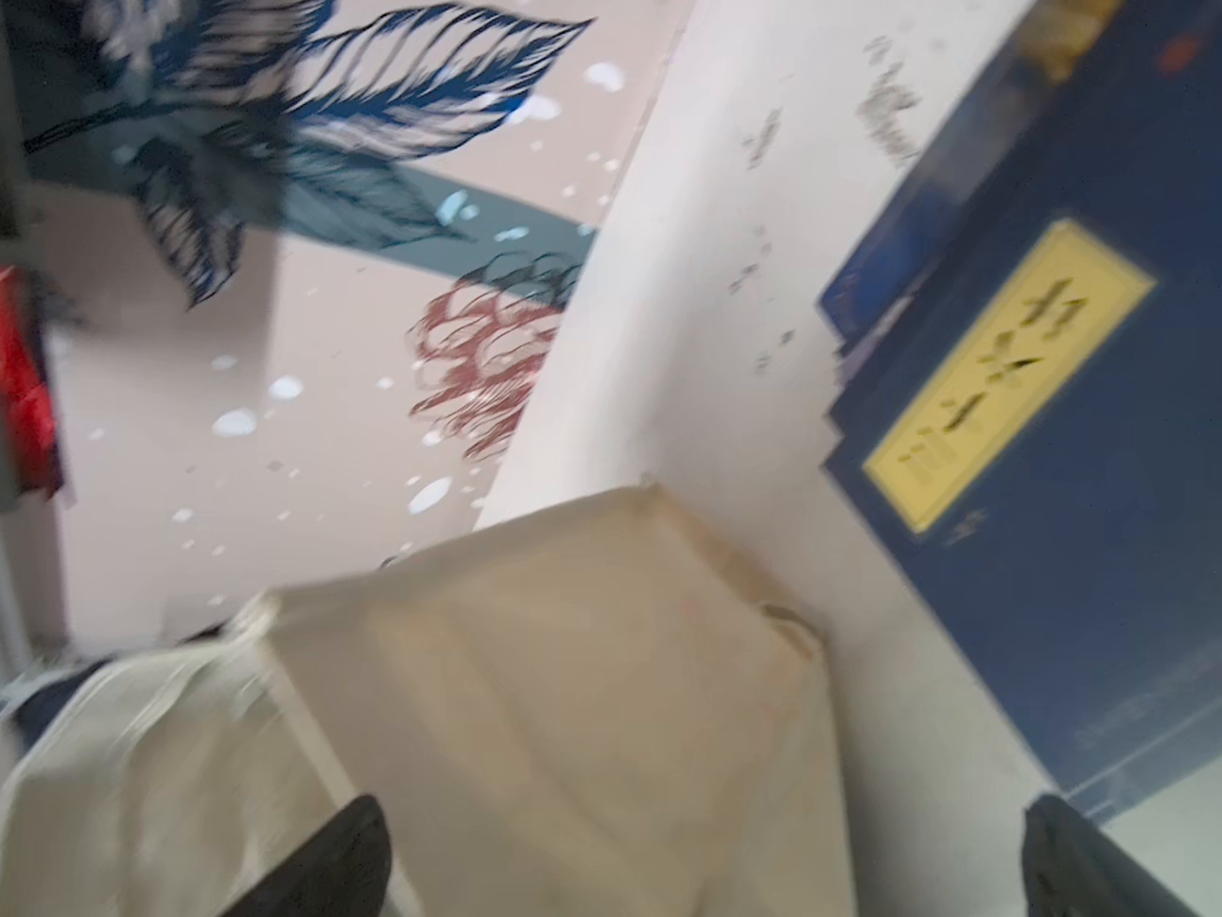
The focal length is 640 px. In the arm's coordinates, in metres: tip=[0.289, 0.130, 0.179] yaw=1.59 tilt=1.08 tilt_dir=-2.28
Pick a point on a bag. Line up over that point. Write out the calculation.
Bag: at (589, 690)
Spot straight below the gripper: (1101, 723)
Offset right in the image ~ -0.116 m
Offset up in the image ~ 0.000 m
Image right, in the arm's axes = (cos(yaw), sin(yaw)) = (cos(1.59), sin(1.59)) = (-0.019, 1.000)
Image up, in the arm's axes = (-sin(yaw), cos(yaw)) = (-1.000, -0.019)
Move = offset right * image right + offset up * image up = -0.116 * (-0.019, 1.000) + 0.000 * (-1.000, -0.019) = (0.002, -0.116) m
Target = tip + move = (0.289, 0.130) + (0.002, -0.116) = (0.291, 0.014) m
Length of the move = sqrt(0.002**2 + (-0.116)**2) = 0.116 m
Lined up already (within 0.02 m)? 0.116 >= 0.02, so no
